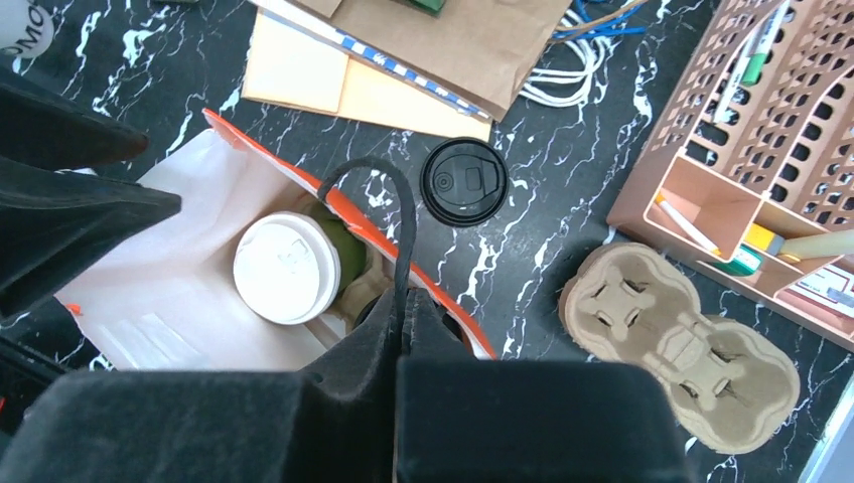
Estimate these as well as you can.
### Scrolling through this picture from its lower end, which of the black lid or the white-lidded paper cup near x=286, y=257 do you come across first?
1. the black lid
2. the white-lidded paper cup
2.

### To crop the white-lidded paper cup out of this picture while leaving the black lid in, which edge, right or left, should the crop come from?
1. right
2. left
2.

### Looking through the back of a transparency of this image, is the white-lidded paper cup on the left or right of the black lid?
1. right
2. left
1.

